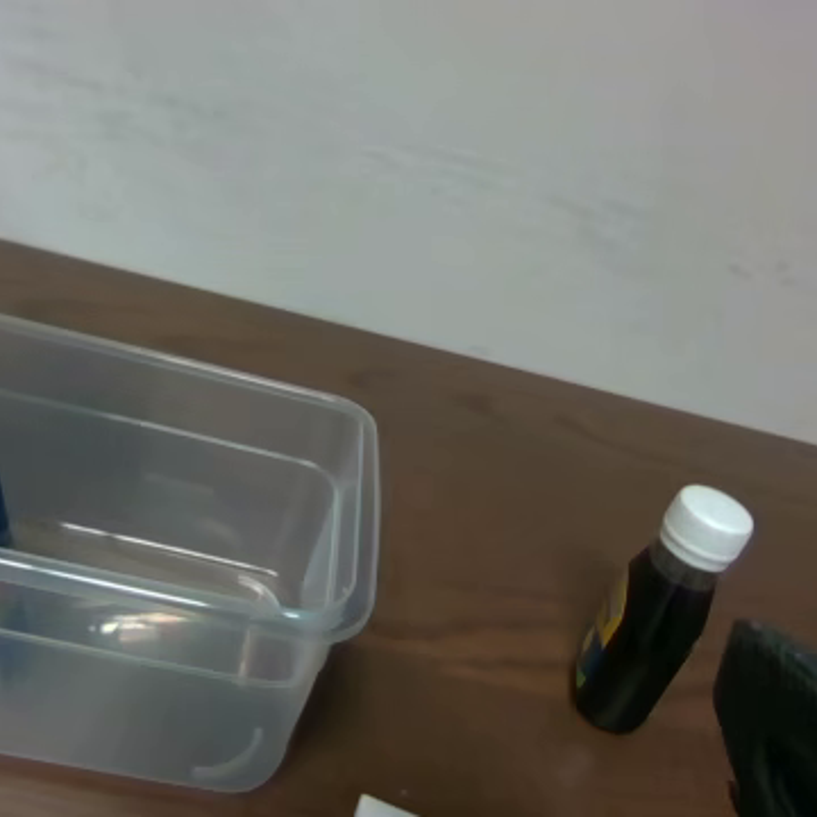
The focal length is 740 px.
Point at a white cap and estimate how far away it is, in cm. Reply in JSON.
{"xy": [709, 520], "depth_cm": 27.8}
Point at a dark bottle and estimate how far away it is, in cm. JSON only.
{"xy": [647, 625], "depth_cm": 29.5}
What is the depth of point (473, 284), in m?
0.593
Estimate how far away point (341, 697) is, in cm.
30.3
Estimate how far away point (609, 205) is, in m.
0.558
